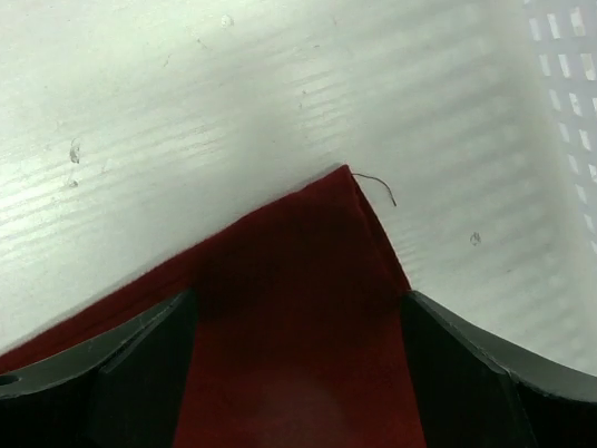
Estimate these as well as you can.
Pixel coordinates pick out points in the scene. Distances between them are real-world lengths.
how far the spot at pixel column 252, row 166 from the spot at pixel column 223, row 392 87 millimeters
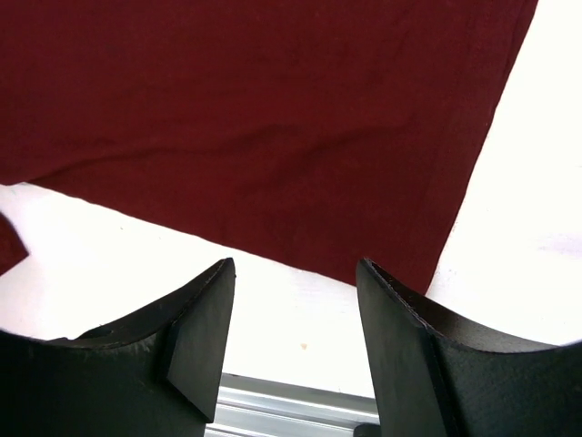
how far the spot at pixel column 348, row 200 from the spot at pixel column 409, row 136 51 millimeters
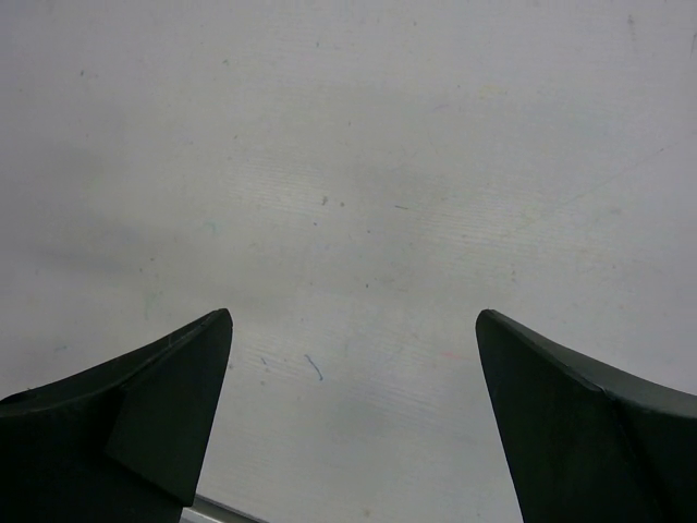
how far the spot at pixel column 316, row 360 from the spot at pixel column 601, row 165 256 millimeters
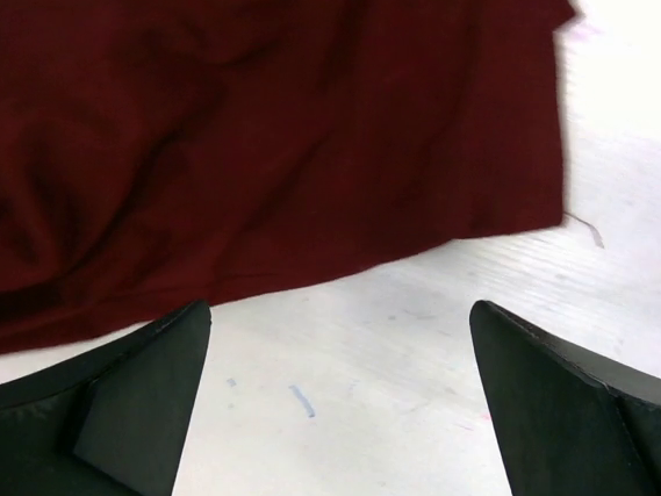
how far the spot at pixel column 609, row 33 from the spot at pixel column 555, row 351 140 millimeters
